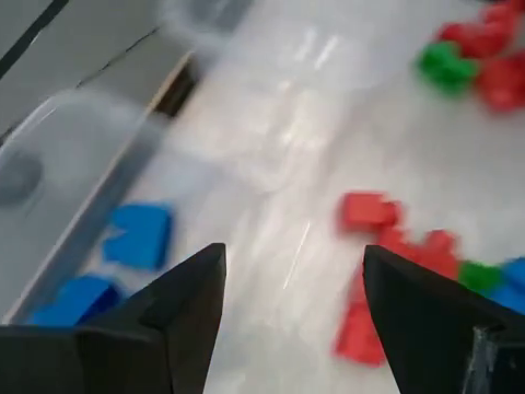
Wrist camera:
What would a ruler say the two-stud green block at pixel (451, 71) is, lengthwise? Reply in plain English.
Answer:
69 millimetres, roughly.
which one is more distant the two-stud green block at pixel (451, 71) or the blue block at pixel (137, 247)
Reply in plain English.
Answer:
The two-stud green block lies farther out.
